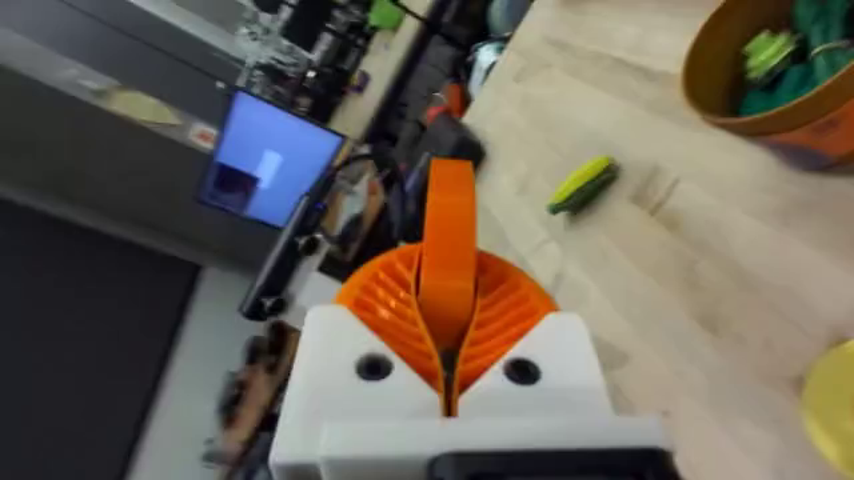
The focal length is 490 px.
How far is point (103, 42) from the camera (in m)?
3.445
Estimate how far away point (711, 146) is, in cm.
46.5
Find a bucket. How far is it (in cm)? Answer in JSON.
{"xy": [774, 67], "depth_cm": 37.5}
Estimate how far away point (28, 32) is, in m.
3.140
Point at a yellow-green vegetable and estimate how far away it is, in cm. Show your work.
Position in the image: (579, 180)
Edges: (555, 213), (611, 158)
Size in pixels = sqrt((611 - 555)**2 + (213 - 158)**2) = 78 px
True size ~ 8.8 cm
Depth = focal length * true size / size in pixels = 490 * 8.8 / 78 = 55.3 cm
